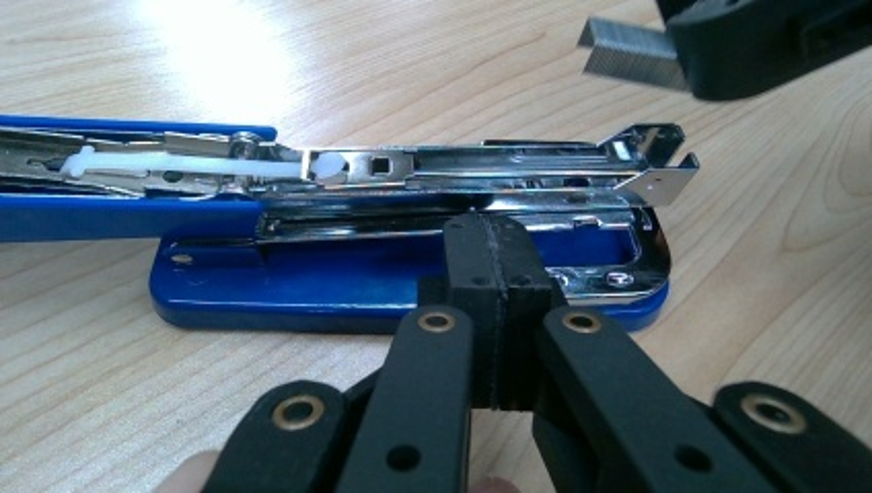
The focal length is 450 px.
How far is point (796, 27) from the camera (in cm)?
8.4
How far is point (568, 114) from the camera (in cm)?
17.1
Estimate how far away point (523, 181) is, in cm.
10.7
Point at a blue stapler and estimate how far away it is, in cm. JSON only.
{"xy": [299, 231], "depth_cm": 10.3}
